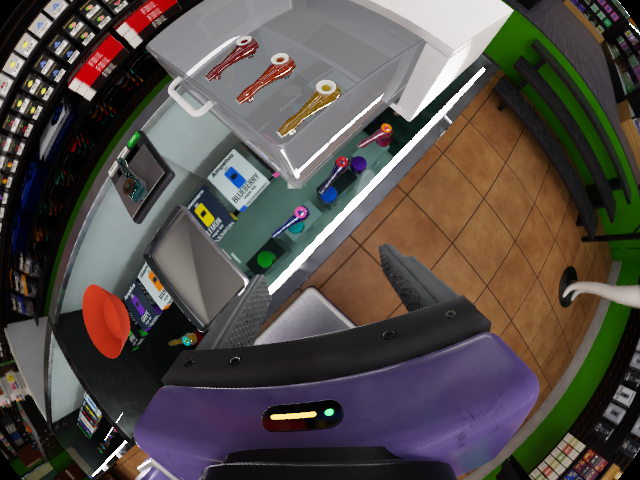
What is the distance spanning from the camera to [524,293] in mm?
1192

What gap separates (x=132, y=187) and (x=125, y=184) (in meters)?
0.021

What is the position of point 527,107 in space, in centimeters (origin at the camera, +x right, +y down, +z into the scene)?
(163.0, -104.1, 106.6)

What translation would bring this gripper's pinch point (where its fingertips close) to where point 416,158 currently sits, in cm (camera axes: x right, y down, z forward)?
(13.6, -14.4, 11.3)

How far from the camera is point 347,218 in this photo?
297 millimetres

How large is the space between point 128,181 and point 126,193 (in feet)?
0.061

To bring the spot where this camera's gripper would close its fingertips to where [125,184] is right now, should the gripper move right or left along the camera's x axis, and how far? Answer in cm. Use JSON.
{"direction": "left", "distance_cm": 29.0}

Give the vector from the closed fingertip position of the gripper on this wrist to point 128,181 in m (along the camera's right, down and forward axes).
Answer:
(-0.284, -0.113, 0.066)

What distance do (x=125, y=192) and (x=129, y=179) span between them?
0.020 meters

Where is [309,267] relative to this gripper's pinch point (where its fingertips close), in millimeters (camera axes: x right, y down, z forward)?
(-16, 8, 112)

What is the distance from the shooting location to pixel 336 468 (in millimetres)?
23

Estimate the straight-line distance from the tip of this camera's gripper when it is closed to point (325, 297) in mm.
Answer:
964

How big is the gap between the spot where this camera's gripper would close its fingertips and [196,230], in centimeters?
22.2

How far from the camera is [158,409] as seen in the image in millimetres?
43

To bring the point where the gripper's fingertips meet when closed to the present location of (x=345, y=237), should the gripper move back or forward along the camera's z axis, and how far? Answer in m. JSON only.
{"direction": "forward", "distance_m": 0.112}

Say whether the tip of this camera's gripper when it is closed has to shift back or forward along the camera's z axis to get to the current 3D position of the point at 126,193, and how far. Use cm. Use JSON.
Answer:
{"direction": "forward", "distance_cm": 6.4}

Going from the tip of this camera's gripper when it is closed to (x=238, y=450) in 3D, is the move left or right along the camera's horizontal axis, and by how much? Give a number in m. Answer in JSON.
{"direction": "left", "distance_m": 0.020}

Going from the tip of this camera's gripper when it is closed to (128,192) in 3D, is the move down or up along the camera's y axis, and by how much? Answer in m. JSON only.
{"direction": "up", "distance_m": 0.096}

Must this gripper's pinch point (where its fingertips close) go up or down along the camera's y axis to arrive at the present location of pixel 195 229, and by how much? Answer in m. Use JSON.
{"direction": "up", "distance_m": 0.043}

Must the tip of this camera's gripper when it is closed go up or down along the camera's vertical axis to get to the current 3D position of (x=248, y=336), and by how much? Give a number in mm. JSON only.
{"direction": "down", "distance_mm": 31}
